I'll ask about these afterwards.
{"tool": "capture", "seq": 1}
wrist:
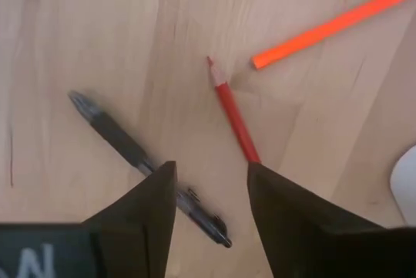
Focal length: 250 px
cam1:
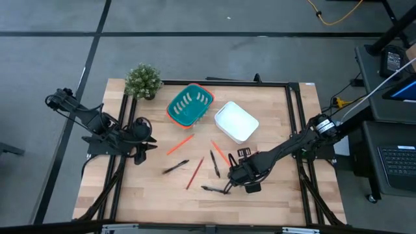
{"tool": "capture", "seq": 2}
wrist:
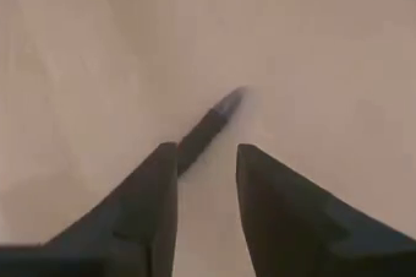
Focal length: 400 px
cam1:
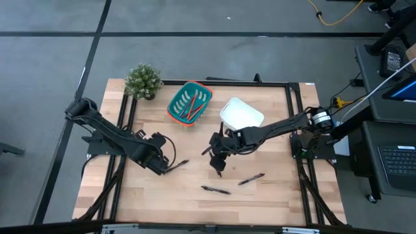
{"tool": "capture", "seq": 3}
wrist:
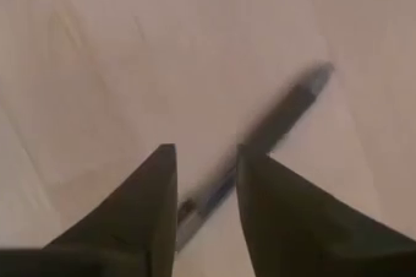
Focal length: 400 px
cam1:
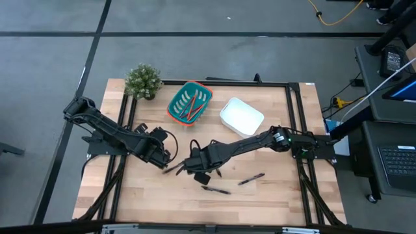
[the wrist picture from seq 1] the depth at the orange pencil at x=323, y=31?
about 13.3 cm

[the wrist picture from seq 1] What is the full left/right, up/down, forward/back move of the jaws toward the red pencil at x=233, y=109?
right by 1.6 cm, up by 2.1 cm, forward by 4.2 cm

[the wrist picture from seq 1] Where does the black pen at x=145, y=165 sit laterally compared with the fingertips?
left by 3.5 cm

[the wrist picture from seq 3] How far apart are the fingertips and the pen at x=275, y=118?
about 7.9 cm

